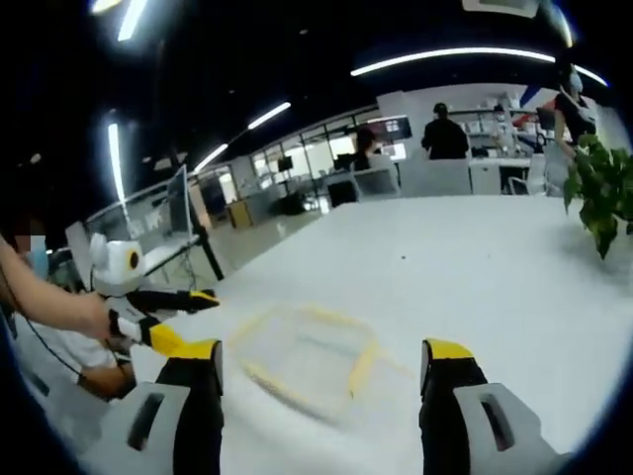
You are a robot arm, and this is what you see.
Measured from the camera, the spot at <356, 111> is 451 cm away.
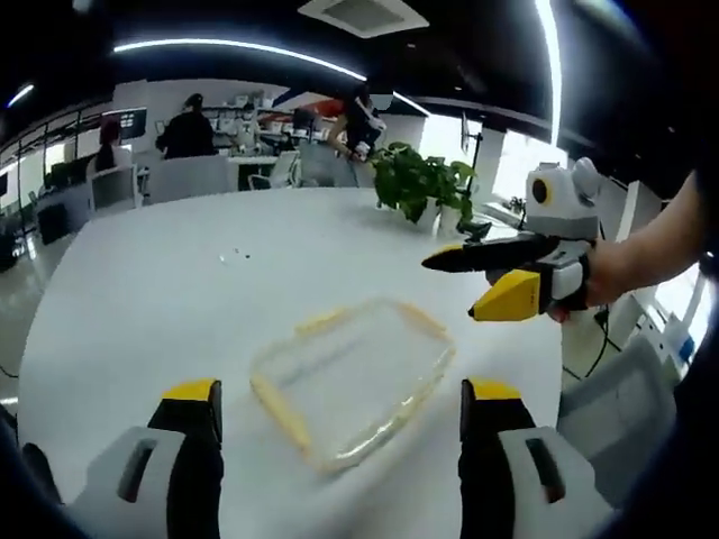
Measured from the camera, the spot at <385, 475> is 15 cm away.
